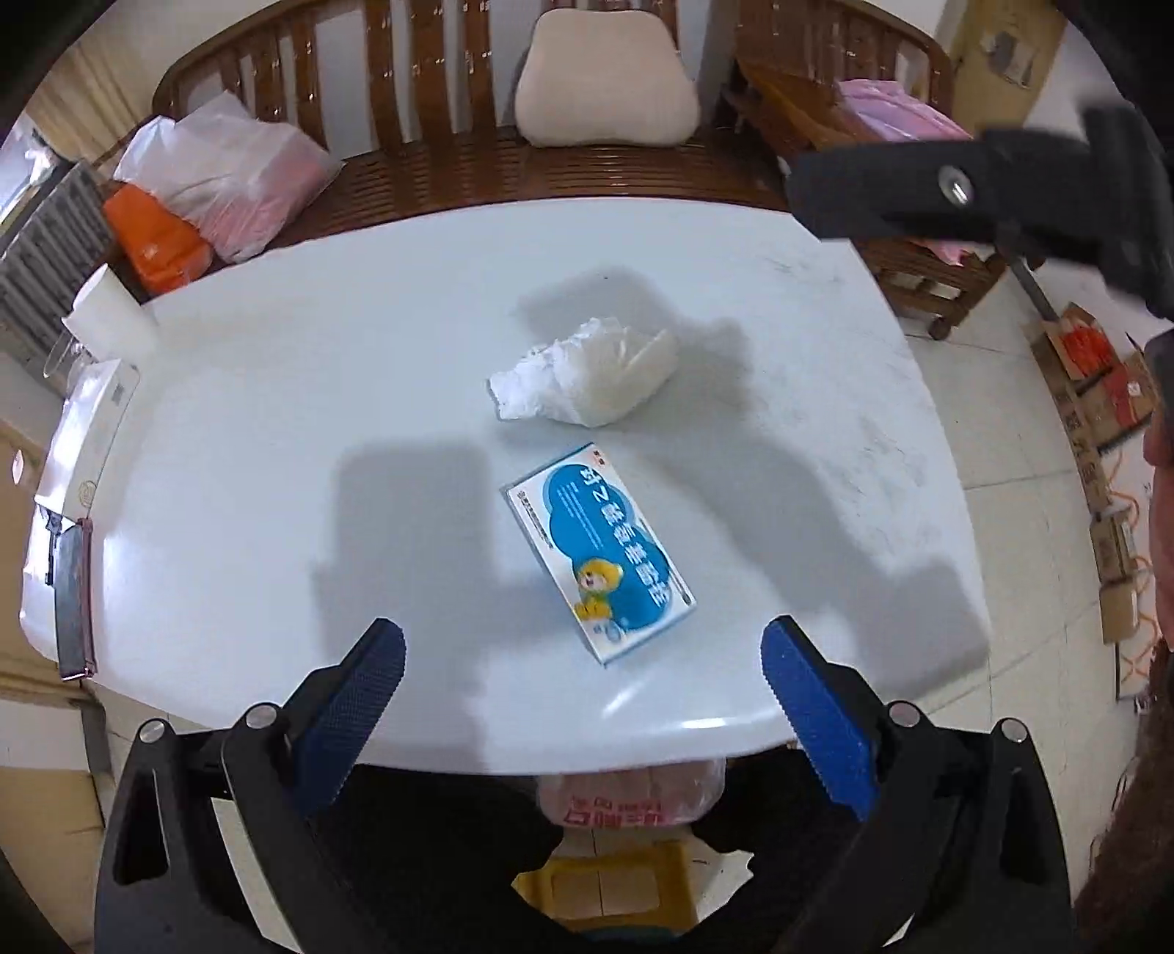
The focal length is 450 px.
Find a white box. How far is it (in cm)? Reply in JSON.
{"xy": [577, 511], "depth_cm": 24.8}
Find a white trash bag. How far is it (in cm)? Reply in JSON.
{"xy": [263, 183], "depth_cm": 56.2}
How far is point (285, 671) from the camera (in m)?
0.230
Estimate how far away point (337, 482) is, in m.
0.276
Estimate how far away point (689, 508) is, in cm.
27.4
